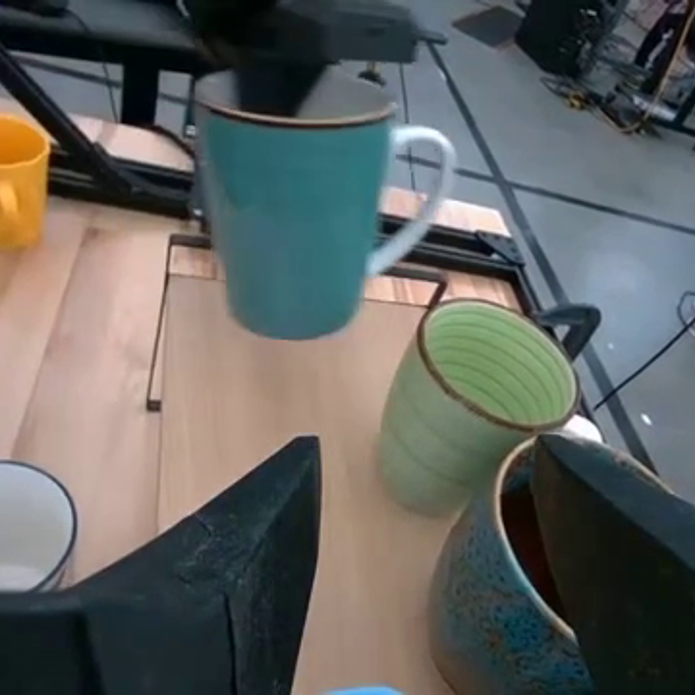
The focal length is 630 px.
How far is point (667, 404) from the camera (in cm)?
229.5
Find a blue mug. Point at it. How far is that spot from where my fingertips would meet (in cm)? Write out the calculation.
Where the fingertips would meet: pixel (438, 459), depth: about 10.9 cm
Blue mug: pixel (292, 170), depth: about 26.8 cm
Ahead = object depth - fingertip depth = 26.8 - 10.9 = 15.9 cm
Right of the fingertips: about -4.7 cm
Down from the fingertips: about -9.6 cm
Total distance = sqrt(ahead^2 + right^2 + down^2) = sqrt(15.9^2 + (-4.7)^2 + (-9.6)^2) = 19.2 cm
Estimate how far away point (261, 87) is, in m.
0.281
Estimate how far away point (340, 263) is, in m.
0.300
